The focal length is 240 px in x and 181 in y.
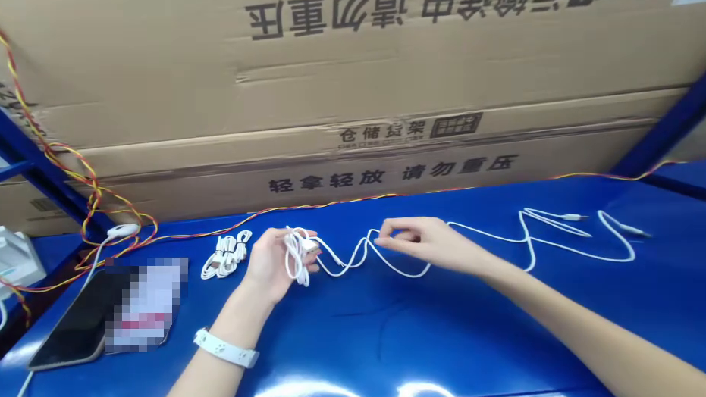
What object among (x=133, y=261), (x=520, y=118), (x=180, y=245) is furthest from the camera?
(x=520, y=118)

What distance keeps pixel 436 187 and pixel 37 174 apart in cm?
77.6

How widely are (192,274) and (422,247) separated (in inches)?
13.55

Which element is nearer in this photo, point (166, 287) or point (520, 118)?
point (166, 287)

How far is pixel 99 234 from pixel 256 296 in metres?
0.491

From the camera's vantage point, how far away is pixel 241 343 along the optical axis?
0.737ft

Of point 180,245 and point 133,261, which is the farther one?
point 180,245

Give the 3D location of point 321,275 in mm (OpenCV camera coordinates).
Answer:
(-50, 153, 364)

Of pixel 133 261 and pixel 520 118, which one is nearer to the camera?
pixel 133 261

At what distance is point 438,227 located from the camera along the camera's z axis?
311 millimetres

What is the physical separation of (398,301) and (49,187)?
2.095ft

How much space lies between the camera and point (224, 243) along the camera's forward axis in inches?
15.26

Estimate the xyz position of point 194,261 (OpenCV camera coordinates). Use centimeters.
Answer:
(-27.3, 14.8, 36.9)

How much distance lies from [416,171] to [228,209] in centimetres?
39.8

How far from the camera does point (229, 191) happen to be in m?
0.427

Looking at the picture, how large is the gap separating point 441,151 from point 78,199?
28.04 inches

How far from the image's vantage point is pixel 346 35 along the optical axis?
0.296 m

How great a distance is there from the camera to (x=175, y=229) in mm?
430

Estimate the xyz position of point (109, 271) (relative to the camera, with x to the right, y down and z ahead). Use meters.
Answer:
(-0.384, 0.157, 0.305)

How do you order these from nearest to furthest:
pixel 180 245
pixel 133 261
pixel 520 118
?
pixel 133 261 < pixel 180 245 < pixel 520 118

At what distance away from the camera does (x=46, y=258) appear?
1.188 feet

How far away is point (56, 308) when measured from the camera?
10.38 inches

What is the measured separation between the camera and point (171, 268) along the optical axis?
1.129 feet
